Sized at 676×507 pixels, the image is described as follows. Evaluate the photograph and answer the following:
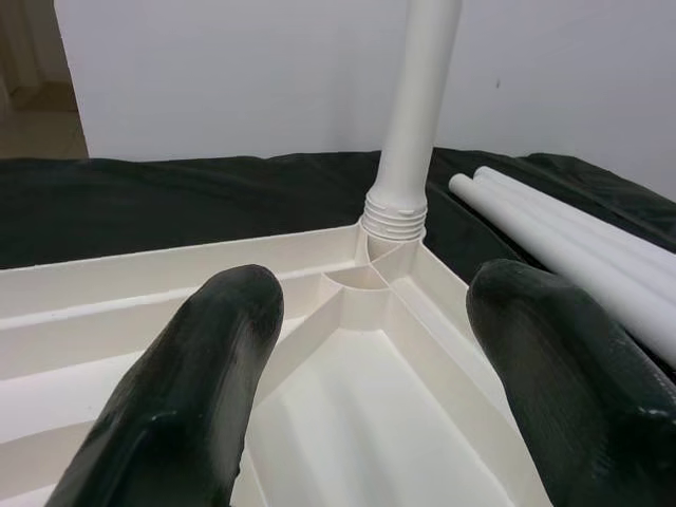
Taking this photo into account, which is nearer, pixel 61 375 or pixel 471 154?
pixel 61 375

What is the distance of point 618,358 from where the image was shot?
6.1cm

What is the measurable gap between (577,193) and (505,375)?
0.59 metres

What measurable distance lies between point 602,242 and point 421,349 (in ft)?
0.80

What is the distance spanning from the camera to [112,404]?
6.0 centimetres

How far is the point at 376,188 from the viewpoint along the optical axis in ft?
1.05

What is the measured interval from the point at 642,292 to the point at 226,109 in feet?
1.41

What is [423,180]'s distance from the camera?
1.033 ft

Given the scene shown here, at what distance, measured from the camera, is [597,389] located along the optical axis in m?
0.06

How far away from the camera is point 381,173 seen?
31.4cm

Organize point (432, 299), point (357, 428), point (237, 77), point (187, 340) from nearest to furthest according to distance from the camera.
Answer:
1. point (187, 340)
2. point (357, 428)
3. point (432, 299)
4. point (237, 77)

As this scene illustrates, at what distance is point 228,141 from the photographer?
48.5 centimetres

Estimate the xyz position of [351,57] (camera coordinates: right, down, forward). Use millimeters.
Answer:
(10, -220, 490)

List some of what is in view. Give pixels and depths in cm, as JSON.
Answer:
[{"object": "upright leg", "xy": [415, 115], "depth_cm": 28.8}]

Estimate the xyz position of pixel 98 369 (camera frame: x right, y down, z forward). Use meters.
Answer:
(-0.145, 0.070, 0.256)

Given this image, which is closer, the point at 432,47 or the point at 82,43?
the point at 432,47

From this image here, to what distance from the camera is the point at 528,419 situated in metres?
0.08

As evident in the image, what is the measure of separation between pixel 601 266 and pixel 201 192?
0.38 meters
